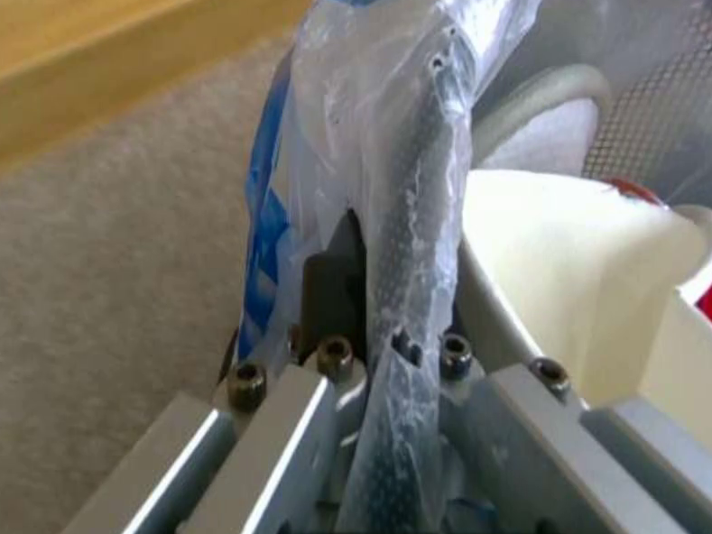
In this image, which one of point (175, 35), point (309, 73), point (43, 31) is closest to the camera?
point (309, 73)

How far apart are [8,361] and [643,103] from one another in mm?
380

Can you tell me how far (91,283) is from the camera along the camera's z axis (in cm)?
31.9

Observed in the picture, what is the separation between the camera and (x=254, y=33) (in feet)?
1.303

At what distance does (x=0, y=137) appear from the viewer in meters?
0.280

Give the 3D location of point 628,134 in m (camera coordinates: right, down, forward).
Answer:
(0.113, -0.041, 0.188)

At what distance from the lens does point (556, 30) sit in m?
0.153

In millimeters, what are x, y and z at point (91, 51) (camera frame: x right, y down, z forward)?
(-189, -116, 296)

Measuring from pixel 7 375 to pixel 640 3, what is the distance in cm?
37.8

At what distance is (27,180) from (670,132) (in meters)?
0.395

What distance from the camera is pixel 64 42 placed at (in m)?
0.281

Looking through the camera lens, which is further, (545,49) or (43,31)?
(43,31)

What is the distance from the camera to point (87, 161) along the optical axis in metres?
0.333

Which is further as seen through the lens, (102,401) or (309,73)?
(102,401)

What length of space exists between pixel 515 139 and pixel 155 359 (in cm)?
28.1

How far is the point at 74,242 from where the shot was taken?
32.0cm

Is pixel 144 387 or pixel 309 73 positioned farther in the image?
pixel 144 387

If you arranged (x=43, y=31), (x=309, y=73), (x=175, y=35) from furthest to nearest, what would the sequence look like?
(x=175, y=35) > (x=43, y=31) > (x=309, y=73)

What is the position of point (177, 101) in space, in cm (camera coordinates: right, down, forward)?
(-15.6, -10.9, 37.0)

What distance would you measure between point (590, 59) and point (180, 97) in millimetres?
321

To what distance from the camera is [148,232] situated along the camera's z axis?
0.346m

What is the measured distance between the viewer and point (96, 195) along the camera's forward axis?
332mm

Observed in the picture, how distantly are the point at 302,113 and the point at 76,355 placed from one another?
0.851 ft
